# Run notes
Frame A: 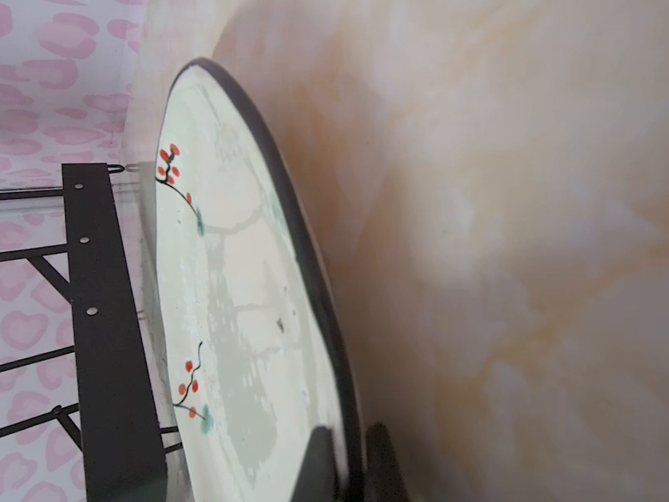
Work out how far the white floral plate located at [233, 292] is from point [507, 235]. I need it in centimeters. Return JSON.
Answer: {"result_cm": 12}
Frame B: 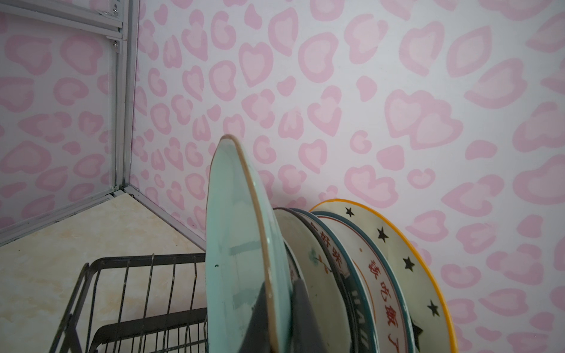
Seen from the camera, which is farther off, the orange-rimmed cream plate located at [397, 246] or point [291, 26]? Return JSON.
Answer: {"result": "point [291, 26]"}
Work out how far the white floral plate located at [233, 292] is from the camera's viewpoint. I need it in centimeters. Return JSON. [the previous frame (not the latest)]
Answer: {"result_cm": 17}
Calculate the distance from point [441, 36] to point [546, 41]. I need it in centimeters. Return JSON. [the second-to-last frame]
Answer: {"result_cm": 2}
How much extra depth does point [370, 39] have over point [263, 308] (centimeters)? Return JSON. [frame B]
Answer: {"result_cm": 25}
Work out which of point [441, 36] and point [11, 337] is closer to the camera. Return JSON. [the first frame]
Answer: {"result": "point [441, 36]"}
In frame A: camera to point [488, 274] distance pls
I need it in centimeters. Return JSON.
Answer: {"result_cm": 7}
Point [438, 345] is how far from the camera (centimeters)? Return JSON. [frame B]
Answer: {"result_cm": 15}
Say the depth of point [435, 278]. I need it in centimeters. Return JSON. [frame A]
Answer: {"result_cm": 9}
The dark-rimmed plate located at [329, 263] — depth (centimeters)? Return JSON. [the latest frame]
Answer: {"result_cm": 15}
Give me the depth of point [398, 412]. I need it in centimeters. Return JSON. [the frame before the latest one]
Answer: {"result_cm": 10}
